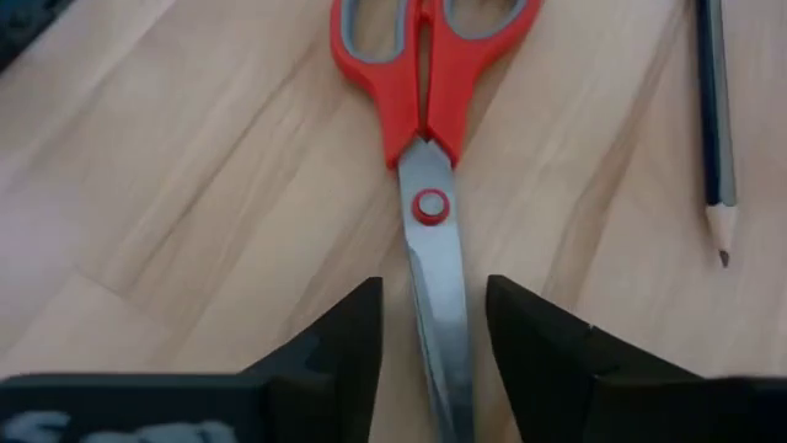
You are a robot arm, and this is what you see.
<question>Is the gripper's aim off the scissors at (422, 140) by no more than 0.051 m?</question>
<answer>Yes.</answer>
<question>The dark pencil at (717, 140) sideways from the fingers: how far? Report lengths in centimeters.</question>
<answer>Right by 8.6 cm.</answer>
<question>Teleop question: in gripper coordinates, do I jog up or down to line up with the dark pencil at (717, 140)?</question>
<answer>Up.</answer>
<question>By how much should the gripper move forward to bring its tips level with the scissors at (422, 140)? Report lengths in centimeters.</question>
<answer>3.0 cm.</answer>
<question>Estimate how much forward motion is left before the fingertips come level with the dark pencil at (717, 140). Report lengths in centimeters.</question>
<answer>2.4 cm.</answer>
